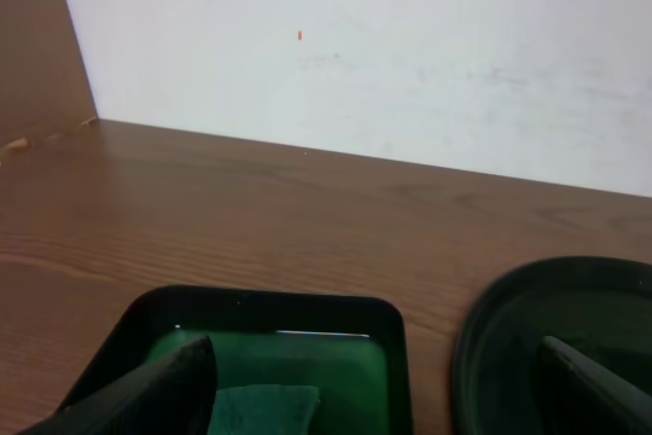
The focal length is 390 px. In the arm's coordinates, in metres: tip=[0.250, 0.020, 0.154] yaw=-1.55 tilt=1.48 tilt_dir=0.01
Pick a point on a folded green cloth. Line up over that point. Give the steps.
Folded green cloth: at (266, 409)
Spot straight below the gripper: below the image
Error right in the image ≈ -0.050 m
Error up in the image ≈ 0.080 m
Image right, in the arm's axes = (cos(yaw), sin(yaw)) = (cos(-1.55), sin(-1.55)) = (0.021, -1.000)
Image up, in the arm's axes = (-sin(yaw), cos(yaw)) = (1.000, 0.021)
Move = error right * image right + error up * image up = -0.050 * (0.021, -1.000) + 0.080 * (1.000, 0.021) = (0.079, 0.052) m
Target = tip + move = (0.250, 0.020) + (0.079, 0.052) = (0.329, 0.072) m
Distance to move = sqrt(0.079^2 + 0.052^2) = 0.095 m
Lined up before the move (within 0.02 m)? 0.095 >= 0.02, so no
